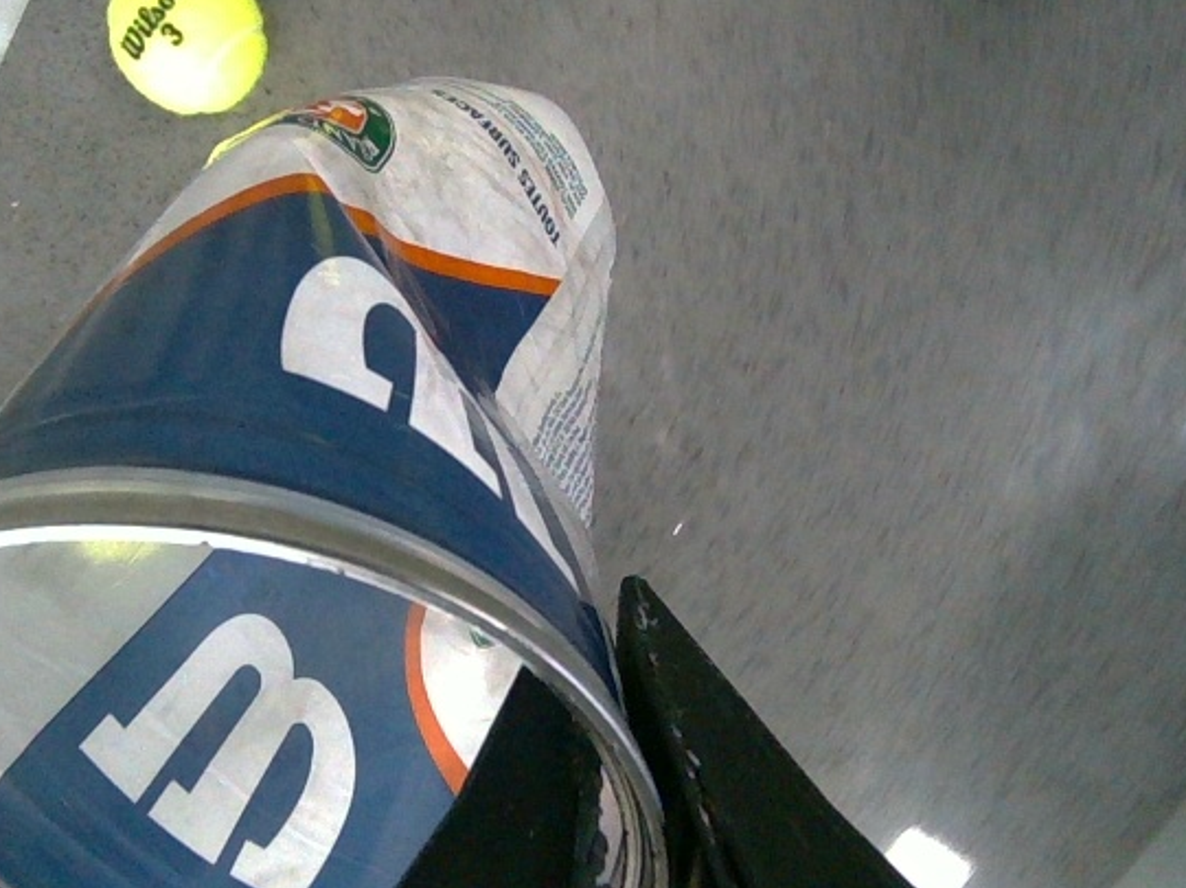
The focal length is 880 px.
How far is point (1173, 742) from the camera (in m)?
0.371
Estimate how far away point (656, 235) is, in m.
0.398
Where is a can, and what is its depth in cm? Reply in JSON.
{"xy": [167, 680], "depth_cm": 11.5}
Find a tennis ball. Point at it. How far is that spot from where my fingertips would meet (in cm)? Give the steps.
Where the fingertips would meet: pixel (590, 614), depth ≈ 10.2 cm
Tennis ball: pixel (180, 16), depth ≈ 37.8 cm
Ahead = object depth - fingertip depth = 37.8 - 10.2 = 27.6 cm
Right of the fingertips ≈ -15.4 cm
Down from the fingertips ≈ -20.1 cm
Straight-line distance = √(ahead² + right² + down²) = √(27.6² + (-15.4)² + (-20.1)²) = 37.5 cm
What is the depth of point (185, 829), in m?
0.110
